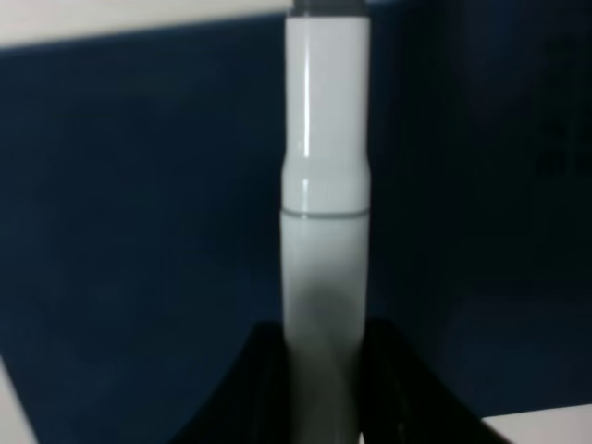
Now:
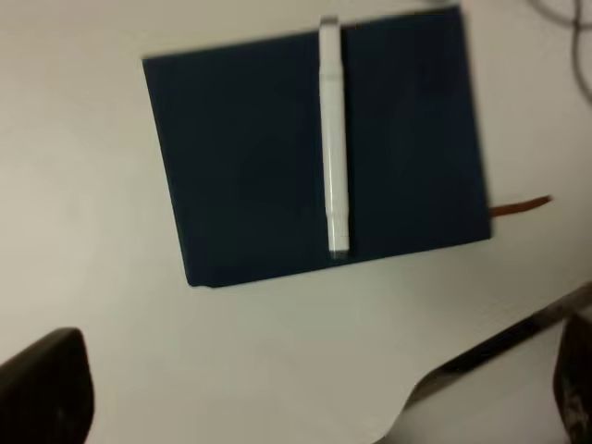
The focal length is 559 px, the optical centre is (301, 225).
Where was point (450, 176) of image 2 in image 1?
[543, 304]
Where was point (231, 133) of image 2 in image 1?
[94, 223]
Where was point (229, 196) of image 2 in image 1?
[106, 333]
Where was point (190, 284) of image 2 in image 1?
out of view
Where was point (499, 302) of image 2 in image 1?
out of view
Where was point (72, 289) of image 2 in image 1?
out of view
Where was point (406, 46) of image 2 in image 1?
[498, 40]
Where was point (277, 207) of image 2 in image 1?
[201, 351]
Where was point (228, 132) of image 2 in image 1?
[88, 221]
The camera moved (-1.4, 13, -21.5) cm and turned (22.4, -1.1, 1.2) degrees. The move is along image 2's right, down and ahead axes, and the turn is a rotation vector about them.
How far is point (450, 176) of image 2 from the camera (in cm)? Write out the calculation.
In image 1: (543, 304)
Lens distortion: small
With the camera's turn undone = (543, 304) rotated by (-22.4, 1.1, -1.2) degrees = (597, 549)
Disparity in y = 549 − 176 = 373 px
Pixels from centre = 549 − 225 = 324 px
Depth = (focal length × move down − pixels from centre × move ahead) / disparity = (559 × 13 − 324 × (-21.5)) / 373 = (7267 − (-6966)) / 373 = 14233 / 373 = 38.2 cm
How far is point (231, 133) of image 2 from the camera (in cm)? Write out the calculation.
In image 1: (94, 223)
Lens distortion: small
With the camera's turn undone = (94, 223) rotated by (-22.4, 1.1, -1.2) degrees = (92, 457)
Disparity in y = 457 − 133 = 324 px
Pixels from centre = 457 − 225 = 232 px
Depth = (focal length × move down − pixels from centre × move ahead) / disparity = (559 × 13 − 232 × (-21.5)) / 324 = (7267 − (-4988)) / 324 = 12255 / 324 = 37.8 cm
